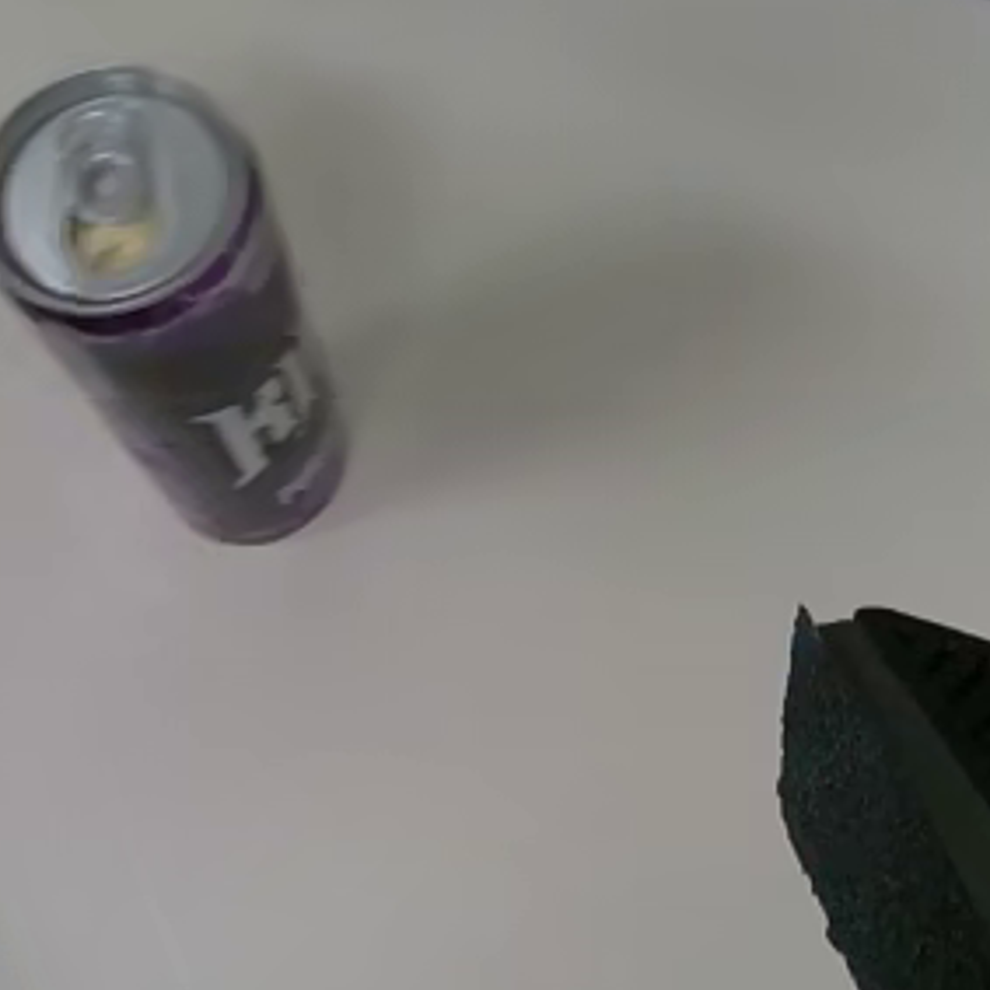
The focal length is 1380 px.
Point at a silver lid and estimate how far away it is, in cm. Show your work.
Location: (113, 173)
Opposite edges: (6, 262), (215, 115)
Size in the image = sqrt((215 - 6)^2 + (262 - 115)^2) = 256 px
Physical size ≈ 5.0 cm
Distance from the camera = focal length * physical size / size in the image = 1380 * 5.0 / 256 = 27.0 cm
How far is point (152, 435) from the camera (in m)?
0.317
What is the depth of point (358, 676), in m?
0.390
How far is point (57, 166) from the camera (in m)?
0.269
